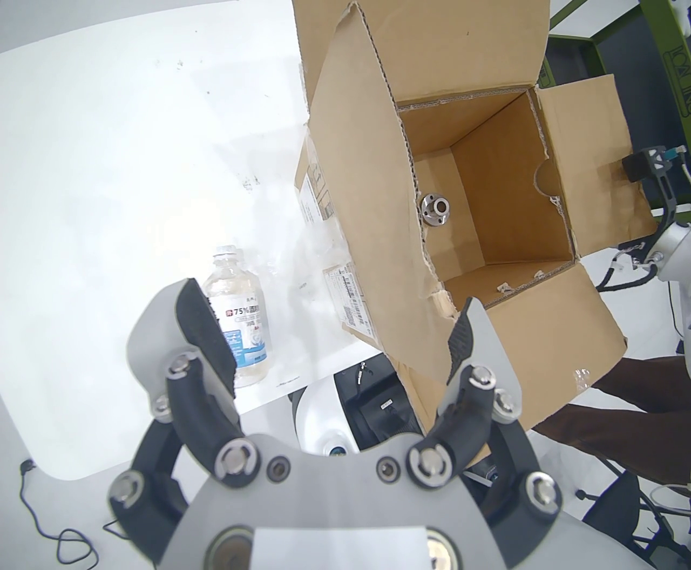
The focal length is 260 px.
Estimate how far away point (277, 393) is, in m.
0.387
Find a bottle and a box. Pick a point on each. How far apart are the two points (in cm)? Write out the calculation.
Bottle: at (234, 290), depth ~ 32.2 cm
Box: at (524, 163), depth ~ 35.1 cm
Gap across the image ~ 43.6 cm
Depth gap = 35.1 - 32.2 = 2.9 cm
Distance = sqrt(gap across the image**2 + depth gap**2) = sqrt(43.6**2 + 2.9**2) = 43.7 cm
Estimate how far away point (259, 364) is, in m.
0.327
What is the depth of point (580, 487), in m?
1.466
